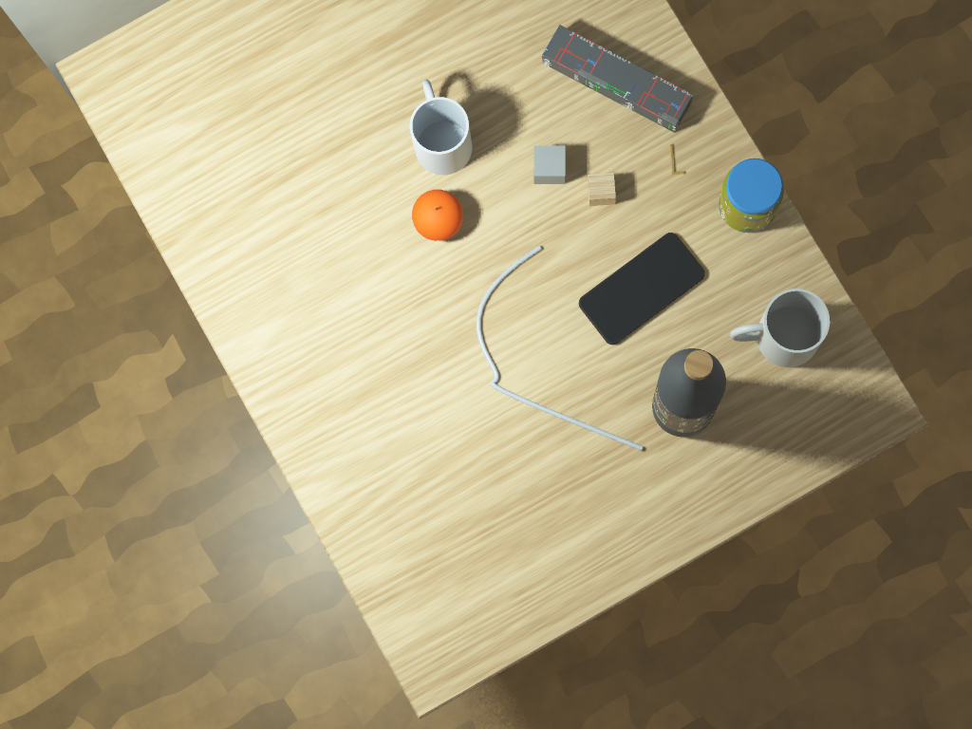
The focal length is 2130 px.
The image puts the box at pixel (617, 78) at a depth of 2.63 m.
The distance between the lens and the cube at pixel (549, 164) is 2.61 m.
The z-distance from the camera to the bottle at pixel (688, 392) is 2.37 m.
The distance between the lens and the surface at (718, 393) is 2.39 m.
